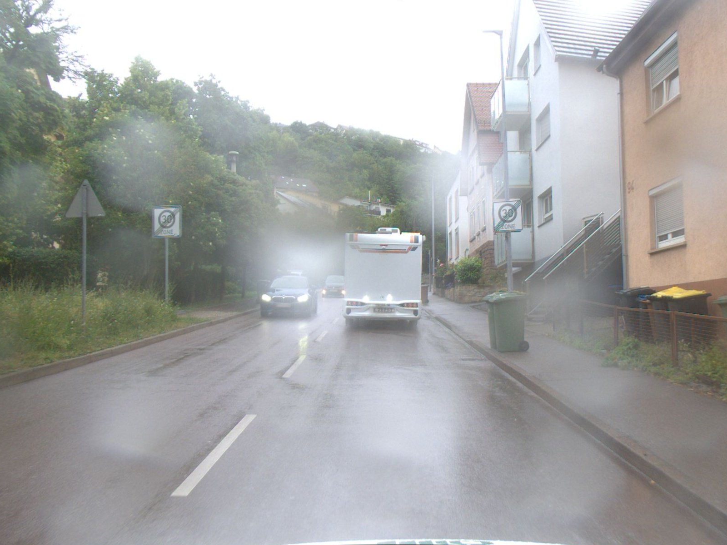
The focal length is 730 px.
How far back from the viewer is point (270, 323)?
2288cm

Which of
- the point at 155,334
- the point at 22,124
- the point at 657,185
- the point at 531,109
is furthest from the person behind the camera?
the point at 531,109

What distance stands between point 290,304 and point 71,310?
40.4ft

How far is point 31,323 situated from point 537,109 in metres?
19.9

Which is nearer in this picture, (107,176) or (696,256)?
(696,256)

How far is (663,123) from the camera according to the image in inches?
611

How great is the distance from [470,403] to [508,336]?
531 centimetres

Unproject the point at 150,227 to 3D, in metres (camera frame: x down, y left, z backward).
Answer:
(-1.52, 7.56, -26.44)

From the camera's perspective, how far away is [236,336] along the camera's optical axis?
60.7 ft

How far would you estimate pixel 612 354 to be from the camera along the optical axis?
1133 cm

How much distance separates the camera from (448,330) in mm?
20327

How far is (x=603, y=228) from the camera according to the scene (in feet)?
65.9

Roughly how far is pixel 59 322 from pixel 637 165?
12.9 metres

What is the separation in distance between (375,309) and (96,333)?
24.9 feet

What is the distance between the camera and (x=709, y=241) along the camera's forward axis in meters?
13.4

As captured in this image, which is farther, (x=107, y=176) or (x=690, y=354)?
(x=107, y=176)

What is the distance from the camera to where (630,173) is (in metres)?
17.4

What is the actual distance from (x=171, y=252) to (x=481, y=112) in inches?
845

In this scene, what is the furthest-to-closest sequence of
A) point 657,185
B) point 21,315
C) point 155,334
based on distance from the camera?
point 155,334
point 657,185
point 21,315

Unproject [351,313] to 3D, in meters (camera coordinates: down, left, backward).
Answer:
(1.07, 0.33, -20.31)

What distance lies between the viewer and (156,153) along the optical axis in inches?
1083

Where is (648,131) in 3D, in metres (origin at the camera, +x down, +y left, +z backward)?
(-3.04, -6.46, -16.34)

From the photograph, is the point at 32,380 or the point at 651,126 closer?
the point at 32,380
